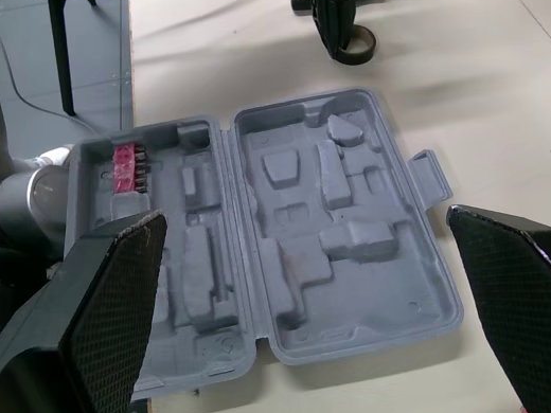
Q: How much distance separates the camera from point [283, 306]?
A) 59.6 cm B) 26.5 cm C) 39.8 cm D) 17.7 cm
A: B
Q: Depth reading at point [409, 169]?
A) 14.2 cm B) 30.0 cm C) 6.7 cm
A: B
Q: For point [413, 35] and point [448, 177], how much farther from the camera is the first?
A) 1.5 cm B) 4.2 cm C) 2.5 cm D) 7.2 cm
A: D
Q: depth from camera for point [475, 267]
A) 4.6 cm B) 9.2 cm
A: B
Q: Point [75, 259] — depth?
A) 6.9 cm B) 2.5 cm C) 4.1 cm
A: A
Q: I'm checking: point [475, 225] further than 22 cm from the camera?
A) Yes B) No
A: B
Q: Could you tell me how far apart point [475, 225] and point [409, 169] really are?
A) 21.9 cm B) 39.7 cm C) 131.1 cm D) 72.1 cm
A: A
